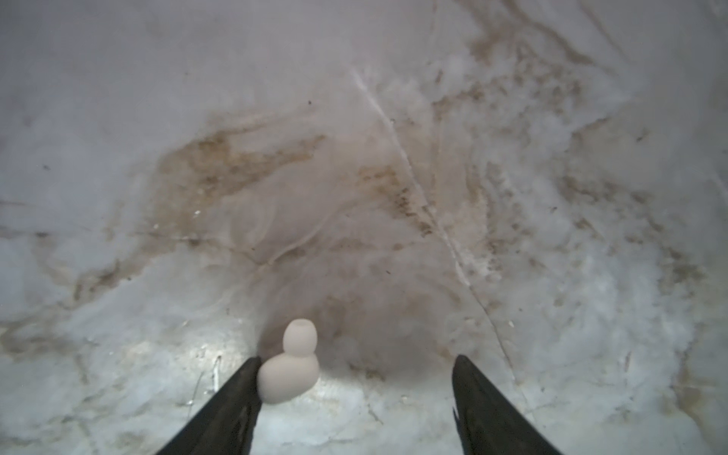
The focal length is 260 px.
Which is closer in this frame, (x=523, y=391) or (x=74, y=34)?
(x=74, y=34)

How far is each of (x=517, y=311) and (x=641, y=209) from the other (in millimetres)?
67

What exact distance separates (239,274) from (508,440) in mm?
91

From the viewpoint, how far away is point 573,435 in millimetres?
118

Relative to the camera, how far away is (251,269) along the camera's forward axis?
0.093 metres

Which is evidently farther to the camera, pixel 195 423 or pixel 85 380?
pixel 85 380

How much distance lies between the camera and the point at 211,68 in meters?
0.084

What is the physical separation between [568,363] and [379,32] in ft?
0.492

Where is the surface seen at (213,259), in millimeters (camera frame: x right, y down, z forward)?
(-52, 11, 91)

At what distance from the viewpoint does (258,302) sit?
0.311 ft

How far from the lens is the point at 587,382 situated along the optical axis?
4.54 inches

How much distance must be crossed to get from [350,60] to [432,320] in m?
0.097

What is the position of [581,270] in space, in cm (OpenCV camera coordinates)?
(9.5, 1.8, 10.9)

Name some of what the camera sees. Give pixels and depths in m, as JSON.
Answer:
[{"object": "worktop", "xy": [393, 157], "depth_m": 0.094}]

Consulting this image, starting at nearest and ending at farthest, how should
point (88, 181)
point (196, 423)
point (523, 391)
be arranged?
point (196, 423) → point (88, 181) → point (523, 391)

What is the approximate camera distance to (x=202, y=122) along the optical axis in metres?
0.086

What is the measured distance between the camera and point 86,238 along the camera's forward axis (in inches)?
3.38

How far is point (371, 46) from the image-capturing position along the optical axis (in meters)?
0.089
